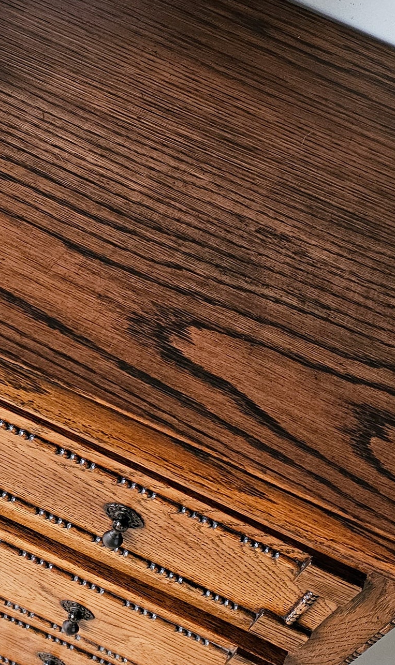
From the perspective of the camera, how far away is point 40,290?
640 mm

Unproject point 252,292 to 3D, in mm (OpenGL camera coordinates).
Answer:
(39, 29, -680)

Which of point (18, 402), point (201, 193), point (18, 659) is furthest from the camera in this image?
point (18, 659)

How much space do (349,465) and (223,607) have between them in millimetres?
222

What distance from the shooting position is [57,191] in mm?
697

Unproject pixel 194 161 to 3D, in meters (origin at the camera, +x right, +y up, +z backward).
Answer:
(0.00, 0.14, -0.75)

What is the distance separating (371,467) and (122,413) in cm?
17

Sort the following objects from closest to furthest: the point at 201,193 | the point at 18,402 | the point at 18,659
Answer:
the point at 18,402, the point at 201,193, the point at 18,659

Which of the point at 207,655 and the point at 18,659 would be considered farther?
the point at 18,659

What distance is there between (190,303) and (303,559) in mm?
191

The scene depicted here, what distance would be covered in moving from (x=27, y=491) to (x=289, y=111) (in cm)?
38

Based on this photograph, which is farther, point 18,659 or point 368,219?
point 18,659

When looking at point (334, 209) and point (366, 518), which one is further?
point (334, 209)

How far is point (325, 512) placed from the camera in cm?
60

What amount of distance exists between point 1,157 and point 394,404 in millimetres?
339

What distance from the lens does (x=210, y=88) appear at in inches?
31.5

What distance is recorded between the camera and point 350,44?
0.89 m

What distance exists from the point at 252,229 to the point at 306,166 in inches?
3.6

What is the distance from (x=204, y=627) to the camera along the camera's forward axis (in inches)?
31.7

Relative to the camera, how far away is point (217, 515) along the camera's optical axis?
65cm

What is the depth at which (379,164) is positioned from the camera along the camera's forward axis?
80cm

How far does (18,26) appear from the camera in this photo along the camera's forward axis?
79 cm

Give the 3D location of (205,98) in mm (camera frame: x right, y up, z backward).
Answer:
(7, 200, -791)
